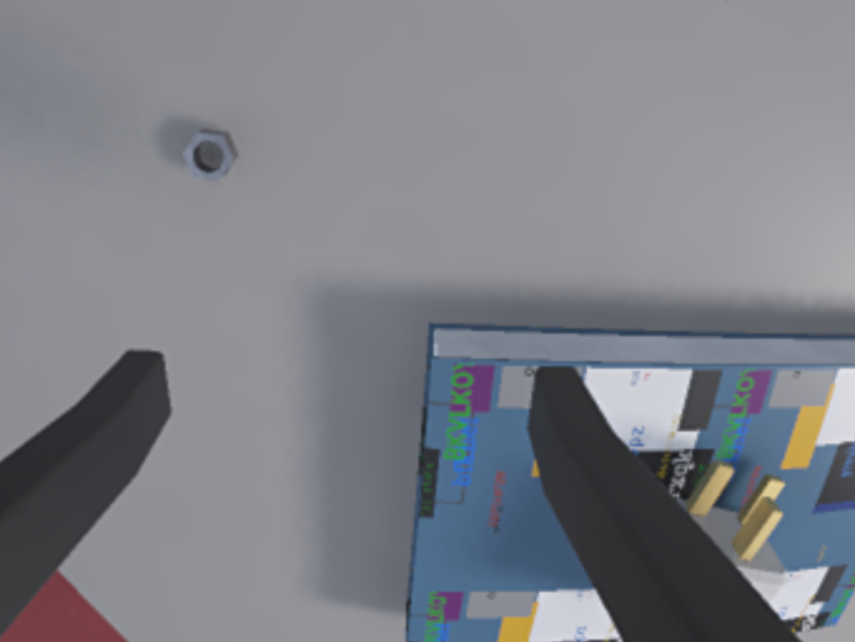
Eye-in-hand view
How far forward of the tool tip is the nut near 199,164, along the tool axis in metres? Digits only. 0.071
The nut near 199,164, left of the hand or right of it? left
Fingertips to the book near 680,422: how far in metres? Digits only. 0.113
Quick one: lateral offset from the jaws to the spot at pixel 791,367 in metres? right 0.128
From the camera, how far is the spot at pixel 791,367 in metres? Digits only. 0.180
